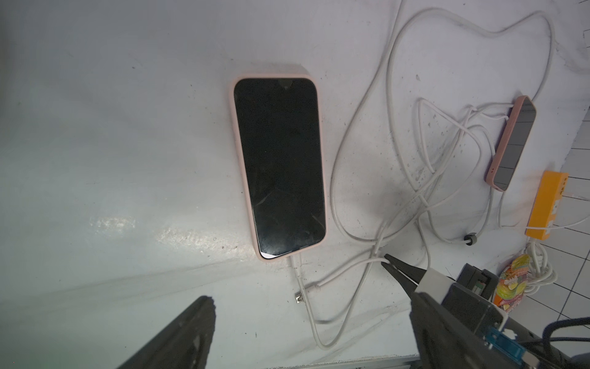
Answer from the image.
- From the tips of the fingers, how far forward along the approach axis is the pink case at (265,74)? I need it in millimetres. Use a full sentence.
- Along where the gripper points, the separation between its tips and the pink case at (265,74) is 118 mm.
- Estimate the left/right move needed to align the gripper with the pink case at (265,74). I need it in millimetres. Use a full sentence.
- The off-center distance of the pink case at (265,74) from the gripper centerline is 31 mm left.
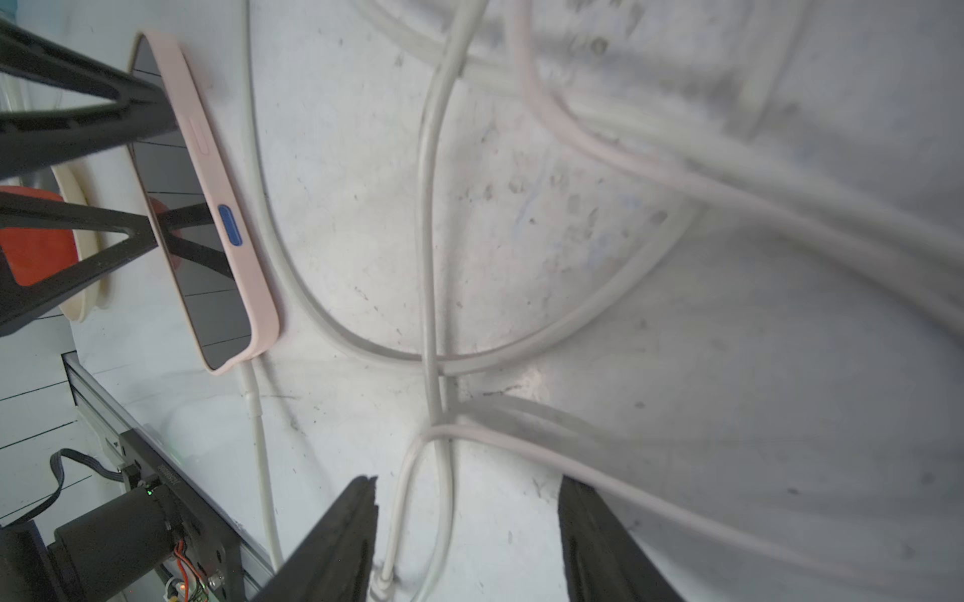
- From the tips of the fingers, how far forward along the approach axis is the pink-cased phone? I need it in millimetres. Use a full sentence.
- Along where the gripper points, the separation between its tips and the pink-cased phone is 123 mm.
- Estimate the left/right move needed to align the gripper with the pink-cased phone. I need it in millimetres. Use a full sentence.
- The off-center distance of the pink-cased phone from the gripper centerline is 140 mm left.
